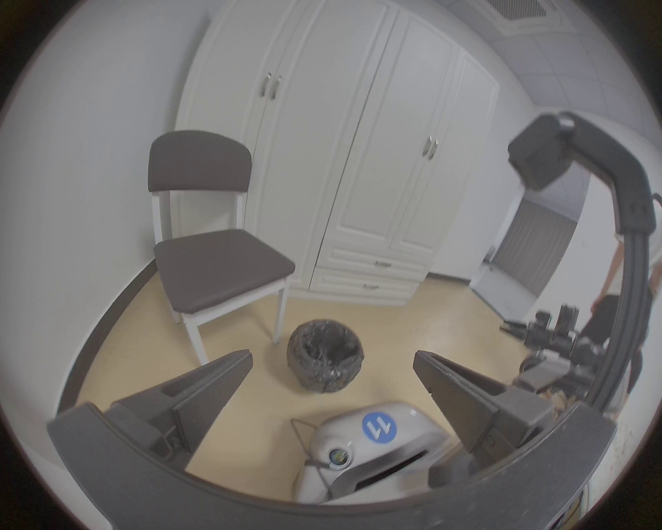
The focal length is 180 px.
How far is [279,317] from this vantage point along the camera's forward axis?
0.69 metres

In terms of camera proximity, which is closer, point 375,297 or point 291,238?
point 291,238

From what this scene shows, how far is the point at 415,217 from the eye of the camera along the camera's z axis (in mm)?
945

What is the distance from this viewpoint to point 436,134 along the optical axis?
0.71 m

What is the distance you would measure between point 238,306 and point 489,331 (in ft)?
6.85

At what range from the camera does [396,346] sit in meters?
0.96

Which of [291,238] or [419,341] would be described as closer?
[291,238]

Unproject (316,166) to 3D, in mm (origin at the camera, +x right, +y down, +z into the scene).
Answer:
(-62, -436, 726)

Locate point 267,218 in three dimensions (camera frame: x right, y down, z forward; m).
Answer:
(-0.301, -0.223, 0.809)

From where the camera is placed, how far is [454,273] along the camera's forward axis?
6.851 feet

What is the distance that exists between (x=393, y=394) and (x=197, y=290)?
869mm

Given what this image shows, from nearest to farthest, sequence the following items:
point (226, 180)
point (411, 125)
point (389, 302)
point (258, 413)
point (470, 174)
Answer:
point (258, 413) → point (226, 180) → point (411, 125) → point (470, 174) → point (389, 302)

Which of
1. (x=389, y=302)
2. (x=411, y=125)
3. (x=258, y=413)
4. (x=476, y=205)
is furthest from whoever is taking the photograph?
(x=476, y=205)

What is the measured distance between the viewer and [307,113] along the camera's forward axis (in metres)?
0.60

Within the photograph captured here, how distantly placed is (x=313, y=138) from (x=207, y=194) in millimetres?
530

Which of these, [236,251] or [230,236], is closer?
[236,251]

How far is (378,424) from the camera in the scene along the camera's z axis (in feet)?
1.19

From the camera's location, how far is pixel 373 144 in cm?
70.7

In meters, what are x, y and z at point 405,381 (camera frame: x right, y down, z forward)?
(0.377, 0.577, 0.761)

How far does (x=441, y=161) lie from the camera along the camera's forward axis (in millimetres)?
789

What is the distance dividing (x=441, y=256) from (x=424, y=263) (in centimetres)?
98.5

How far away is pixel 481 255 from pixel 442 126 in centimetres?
211.0

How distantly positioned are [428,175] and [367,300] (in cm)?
87.0
